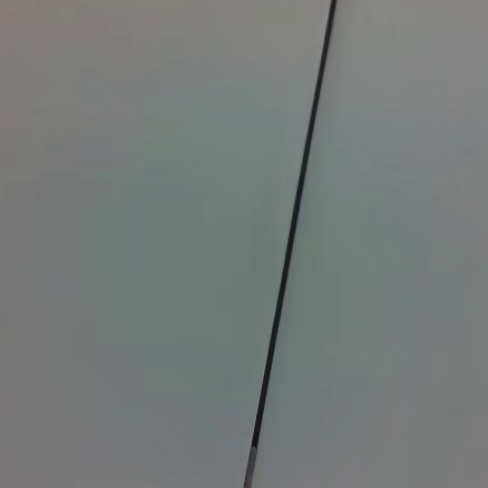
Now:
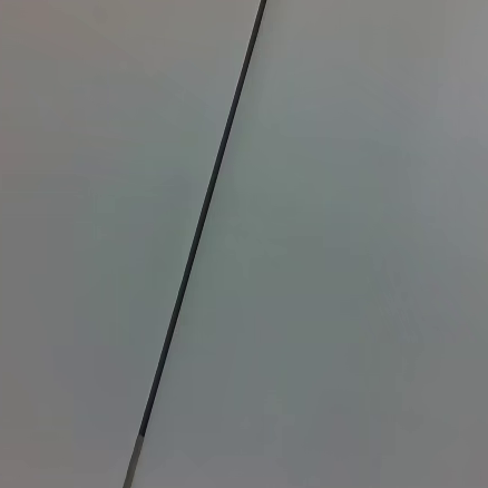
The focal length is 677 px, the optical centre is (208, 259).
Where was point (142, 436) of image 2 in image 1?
[255, 447]
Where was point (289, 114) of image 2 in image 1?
[370, 109]
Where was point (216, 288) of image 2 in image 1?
[314, 292]
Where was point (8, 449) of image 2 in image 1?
[127, 468]
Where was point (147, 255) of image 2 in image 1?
[242, 267]
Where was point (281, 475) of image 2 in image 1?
[400, 477]
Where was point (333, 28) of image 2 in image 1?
[408, 17]
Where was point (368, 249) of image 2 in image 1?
[468, 238]
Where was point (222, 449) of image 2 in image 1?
[337, 455]
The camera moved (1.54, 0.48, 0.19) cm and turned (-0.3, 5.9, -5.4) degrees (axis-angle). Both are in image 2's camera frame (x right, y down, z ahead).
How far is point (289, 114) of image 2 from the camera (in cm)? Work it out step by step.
Match in image 1: (370, 109)
Lens distortion: small
Corrected for the turn = (370, 109) rotated by (0.3, -5.9, 5.4) degrees = (311, 121)
Shift in x = 311 − 289 = 22 px
Pixels from centre = 311 − 208 = 103 px
Depth = (focal length × move right − pixels from centre × move ahead) / shift = (677 × 1.54 − 103 × 0.19) / 22 = (1042.58 − 19.57) / 22 = 1023.01 / 22 = 46.5 cm
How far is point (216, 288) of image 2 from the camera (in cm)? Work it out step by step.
Match in image 1: (314, 292)
Lens distortion: small
Corrected for the turn = (314, 292) rotated by (0.3, -5.9, 5.4) degrees = (240, 295)
Shift in x = 240 − 216 = 24 px
Pixels from centre = 240 − 208 = 32 px
Depth = (focal length × move right − pixels from centre × move ahead) / shift = (677 × 1.54 − 32 × 0.19) / 24 = (1042.58 − 6.08) / 24 = 1036.5 / 24 = 43.2 cm
